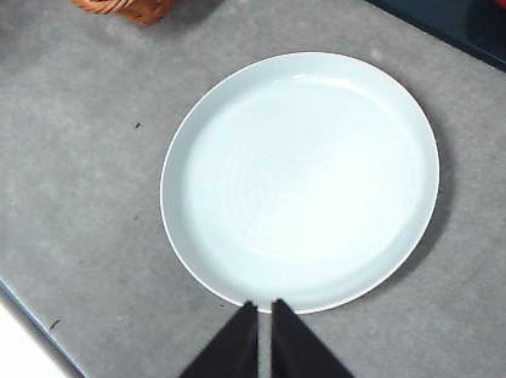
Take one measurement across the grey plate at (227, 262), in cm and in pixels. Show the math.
Physical span ≈ 18.4 cm
Opposite edges: (164, 162), (435, 199)
Span in the image = √((435 - 164)² + (199 - 162)²) = 274 px
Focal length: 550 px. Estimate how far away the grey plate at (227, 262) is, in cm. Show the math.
Distance = focal length · physical span / span in the image = 550 · 18.4 / 274 = 36.9 cm
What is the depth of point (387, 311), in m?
0.327
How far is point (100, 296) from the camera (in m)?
0.379
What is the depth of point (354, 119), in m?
0.375
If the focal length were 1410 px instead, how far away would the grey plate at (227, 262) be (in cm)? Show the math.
Distance = focal length · physical span / span in the image = 1410 · 18.4 / 274 = 94.7 cm
